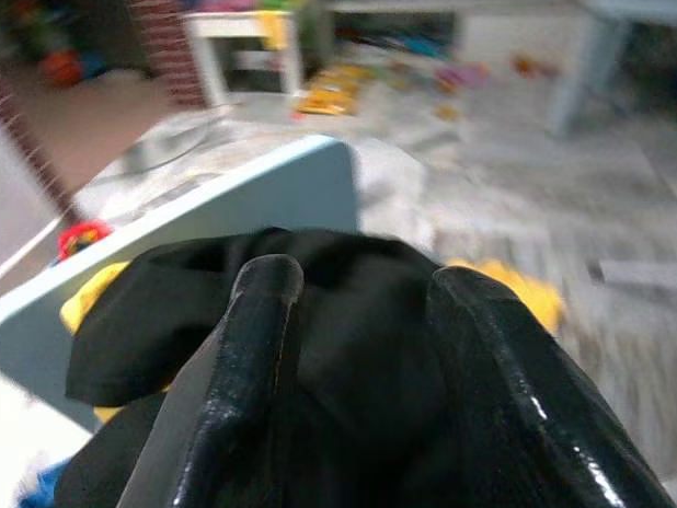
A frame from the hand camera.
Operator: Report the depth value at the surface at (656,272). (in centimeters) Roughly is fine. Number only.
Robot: 105
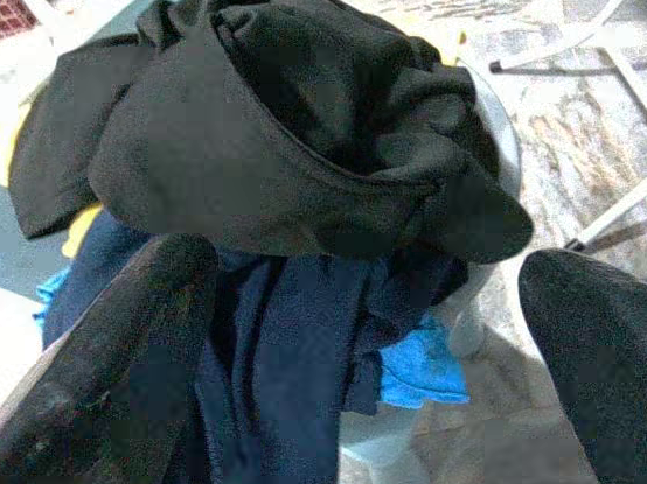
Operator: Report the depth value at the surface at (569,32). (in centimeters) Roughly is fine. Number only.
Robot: 115
